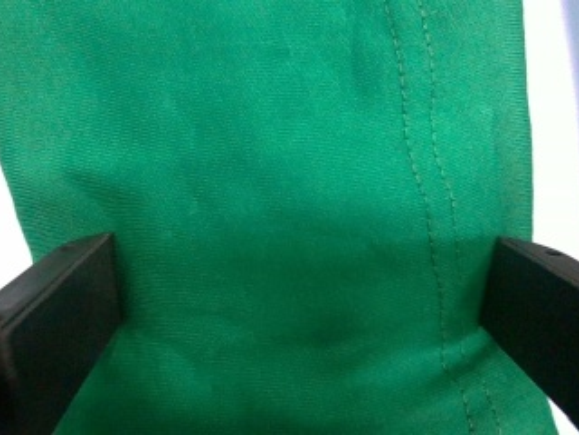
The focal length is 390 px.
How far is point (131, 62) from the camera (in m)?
0.080
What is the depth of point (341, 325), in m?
0.086
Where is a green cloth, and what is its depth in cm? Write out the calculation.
Position in the image: (266, 171)
Endpoints: (18, 217), (531, 217)
Size in the image = 531 - 18 = 513 px
Actual size ≈ 11.0 cm
Distance from the camera = focal length * actual size / size in the image = 390 * 11.0 / 513 = 8.4 cm
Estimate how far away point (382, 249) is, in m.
0.083
